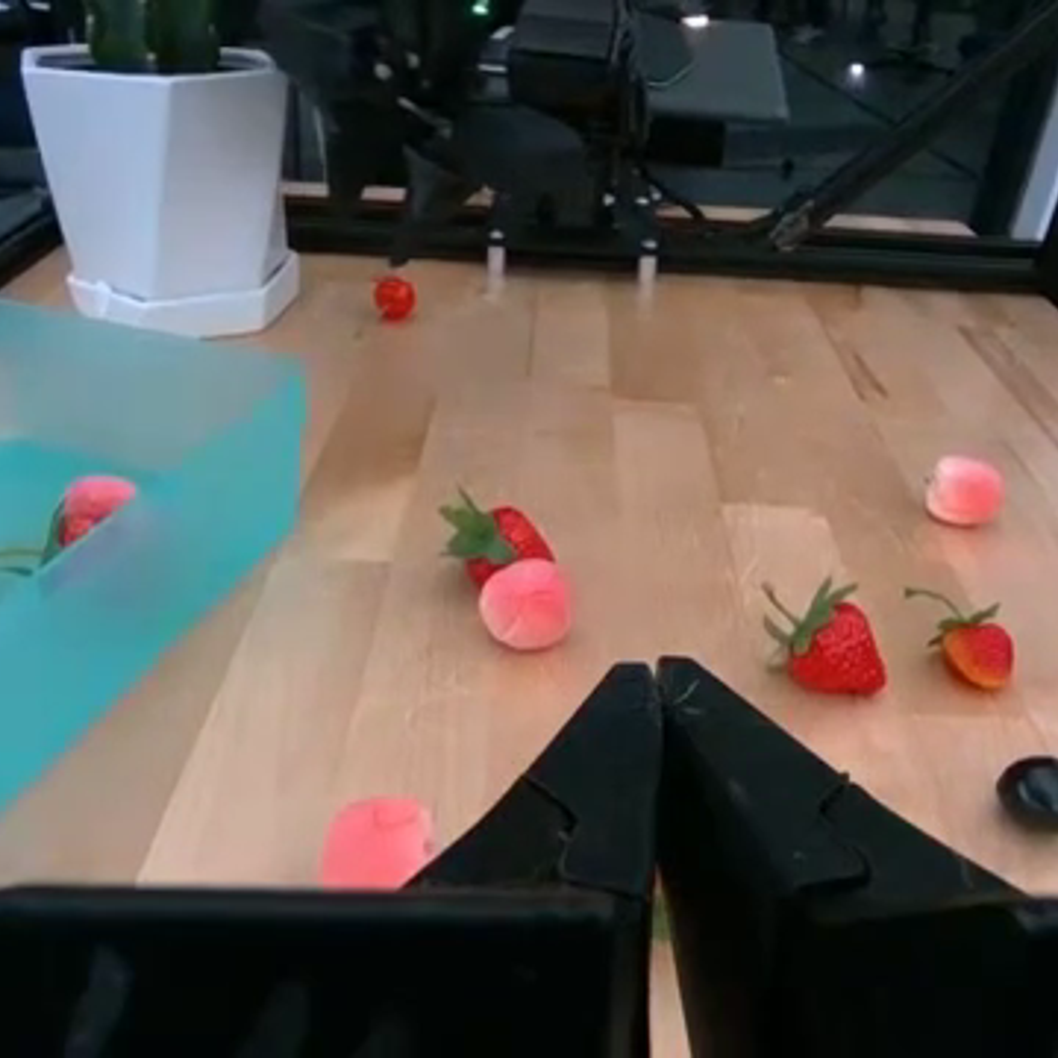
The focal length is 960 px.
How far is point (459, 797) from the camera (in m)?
0.293
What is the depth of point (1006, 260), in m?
0.705
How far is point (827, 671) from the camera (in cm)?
32.8
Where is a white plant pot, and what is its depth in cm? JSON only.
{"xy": [163, 177], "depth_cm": 48.6}
